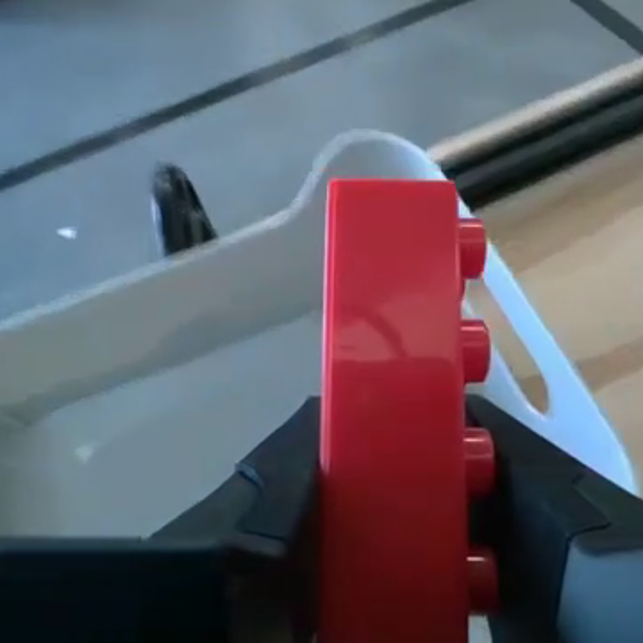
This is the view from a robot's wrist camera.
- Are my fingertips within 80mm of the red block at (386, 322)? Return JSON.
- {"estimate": true}
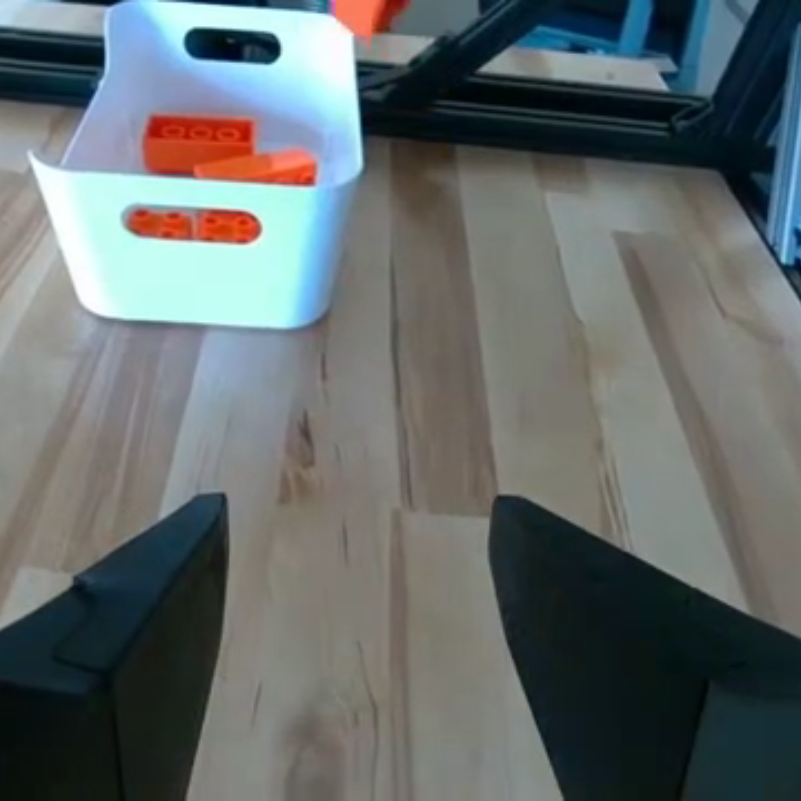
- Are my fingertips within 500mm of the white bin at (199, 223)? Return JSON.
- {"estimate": true}
